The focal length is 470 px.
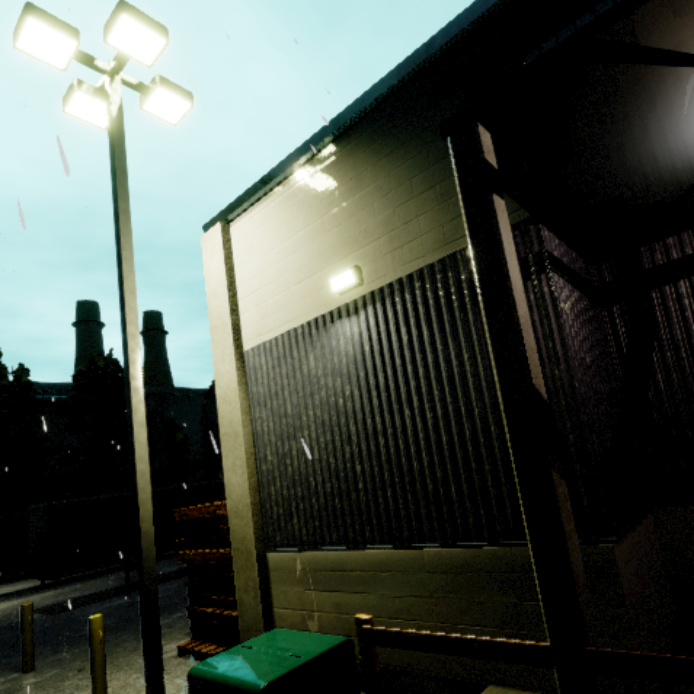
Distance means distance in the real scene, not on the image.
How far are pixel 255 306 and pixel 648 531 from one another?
6853mm

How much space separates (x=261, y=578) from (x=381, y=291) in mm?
5018

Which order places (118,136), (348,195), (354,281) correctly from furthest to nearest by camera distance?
(118,136) → (348,195) → (354,281)

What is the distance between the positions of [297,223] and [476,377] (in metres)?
4.15

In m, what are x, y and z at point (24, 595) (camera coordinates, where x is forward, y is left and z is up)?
(20.94, 14.16, -11.04)

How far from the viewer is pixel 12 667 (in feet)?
33.6

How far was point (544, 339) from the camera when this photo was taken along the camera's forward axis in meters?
4.83

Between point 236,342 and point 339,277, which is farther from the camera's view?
point 236,342

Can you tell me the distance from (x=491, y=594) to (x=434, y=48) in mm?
6631

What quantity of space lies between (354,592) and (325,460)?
191 centimetres

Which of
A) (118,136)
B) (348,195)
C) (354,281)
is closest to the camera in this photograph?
(354,281)

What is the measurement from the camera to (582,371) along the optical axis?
4.82 meters

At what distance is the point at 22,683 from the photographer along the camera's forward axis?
355 inches

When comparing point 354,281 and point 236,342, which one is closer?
point 354,281

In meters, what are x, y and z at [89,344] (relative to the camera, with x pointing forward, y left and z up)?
(57.52, 29.71, 0.04)

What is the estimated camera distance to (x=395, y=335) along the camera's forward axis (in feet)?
20.5

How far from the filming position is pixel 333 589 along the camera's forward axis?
6523 mm

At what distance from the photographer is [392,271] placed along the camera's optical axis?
21.0 feet

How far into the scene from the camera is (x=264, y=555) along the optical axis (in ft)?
25.0

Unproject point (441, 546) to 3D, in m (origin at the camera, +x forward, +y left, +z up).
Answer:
(5.33, -1.15, -2.41)

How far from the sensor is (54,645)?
1145 centimetres

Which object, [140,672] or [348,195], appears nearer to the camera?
[348,195]

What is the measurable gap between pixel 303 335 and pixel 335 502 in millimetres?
2642
